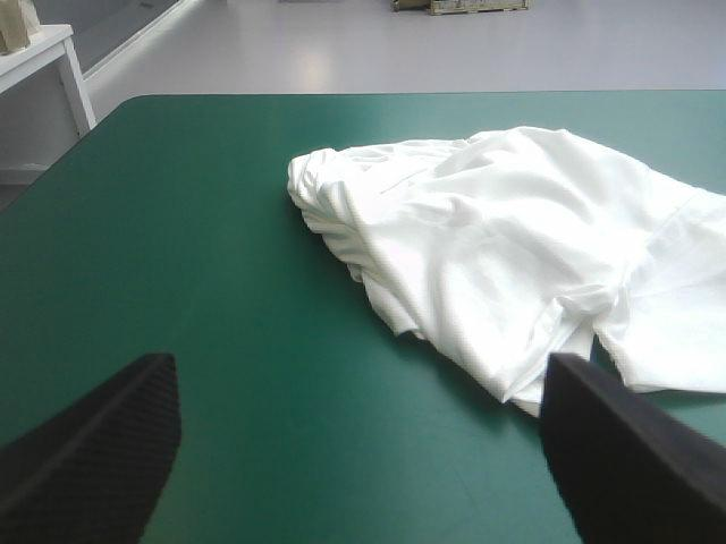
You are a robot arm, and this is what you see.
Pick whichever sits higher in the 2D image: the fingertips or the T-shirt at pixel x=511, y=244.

The T-shirt at pixel x=511, y=244.

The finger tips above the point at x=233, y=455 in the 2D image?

Yes.

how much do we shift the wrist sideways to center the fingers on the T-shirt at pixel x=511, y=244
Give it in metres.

Right: 0.103 metres.

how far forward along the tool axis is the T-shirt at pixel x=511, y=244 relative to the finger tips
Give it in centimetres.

25.2 centimetres.

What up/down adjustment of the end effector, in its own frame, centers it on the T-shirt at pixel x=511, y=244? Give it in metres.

Down: 0.062 metres.

